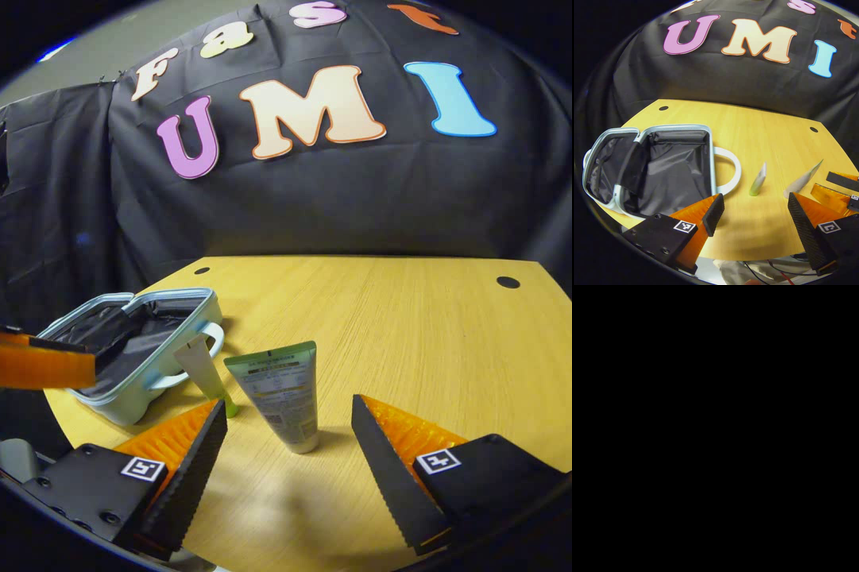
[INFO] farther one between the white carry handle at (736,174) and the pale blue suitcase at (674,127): The pale blue suitcase
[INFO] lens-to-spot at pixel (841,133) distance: 22.7 in
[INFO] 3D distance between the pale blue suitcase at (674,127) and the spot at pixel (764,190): 13.7 in
